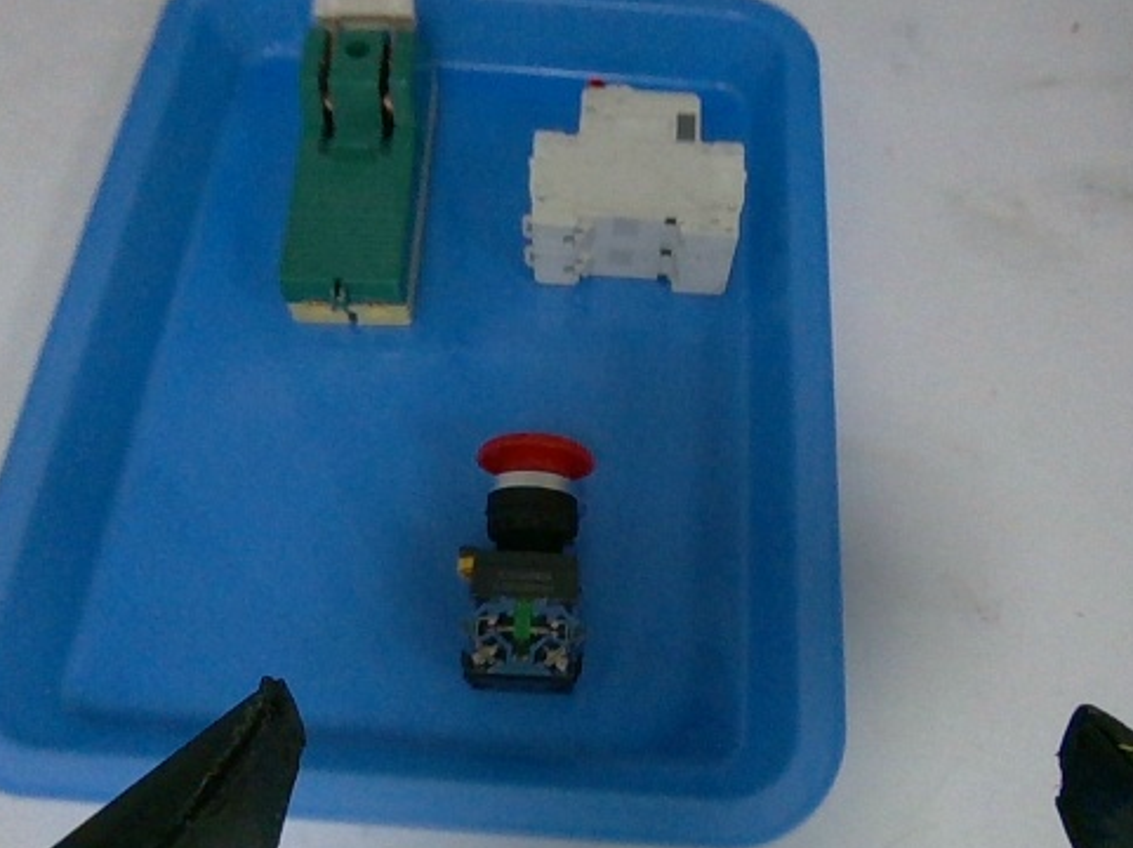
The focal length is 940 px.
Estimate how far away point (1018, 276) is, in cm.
37.3
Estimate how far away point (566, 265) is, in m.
0.347
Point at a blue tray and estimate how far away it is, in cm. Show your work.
Position in the image: (239, 498)
Opposite edges: (39, 368), (833, 429)
Span in pixels = sqrt((833 - 39)^2 + (429 - 368)^2) = 796 px
Physical span: about 25.8 cm
Distance = focal length * physical span / span in pixels = 940 * 25.8 / 796 = 30.5 cm
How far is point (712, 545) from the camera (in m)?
0.318
